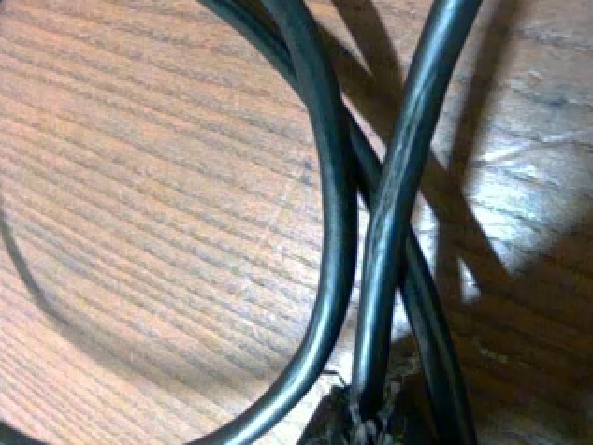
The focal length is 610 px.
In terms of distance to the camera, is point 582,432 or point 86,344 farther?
point 86,344

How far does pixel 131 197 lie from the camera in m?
0.122

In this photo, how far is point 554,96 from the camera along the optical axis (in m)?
0.071

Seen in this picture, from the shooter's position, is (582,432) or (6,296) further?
(6,296)

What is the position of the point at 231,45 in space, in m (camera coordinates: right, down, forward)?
(-0.010, -0.028, 0.098)

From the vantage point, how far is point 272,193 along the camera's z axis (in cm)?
10.0

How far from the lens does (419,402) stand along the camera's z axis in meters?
0.090

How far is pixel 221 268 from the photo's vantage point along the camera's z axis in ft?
0.365

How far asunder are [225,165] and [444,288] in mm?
43

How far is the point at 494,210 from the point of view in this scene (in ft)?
0.258

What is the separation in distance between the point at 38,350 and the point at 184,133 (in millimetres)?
80

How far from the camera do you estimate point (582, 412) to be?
0.254ft

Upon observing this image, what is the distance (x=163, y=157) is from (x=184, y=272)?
0.071 feet

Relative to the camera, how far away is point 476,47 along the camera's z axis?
75 mm

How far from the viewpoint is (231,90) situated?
0.330 feet

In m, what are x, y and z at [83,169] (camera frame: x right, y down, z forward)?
(-0.043, -0.011, 0.128)

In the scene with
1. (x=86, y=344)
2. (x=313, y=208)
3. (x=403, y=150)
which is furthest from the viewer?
(x=86, y=344)

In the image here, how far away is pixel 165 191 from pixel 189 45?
27 mm

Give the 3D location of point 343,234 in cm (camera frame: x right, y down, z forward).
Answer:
(0.7, 0.2, 8.7)

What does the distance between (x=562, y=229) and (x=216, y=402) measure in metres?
0.077

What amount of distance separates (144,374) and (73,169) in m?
0.046

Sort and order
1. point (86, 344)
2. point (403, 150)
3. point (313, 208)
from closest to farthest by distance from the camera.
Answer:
point (403, 150)
point (313, 208)
point (86, 344)

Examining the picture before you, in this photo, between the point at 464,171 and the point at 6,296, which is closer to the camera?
the point at 464,171
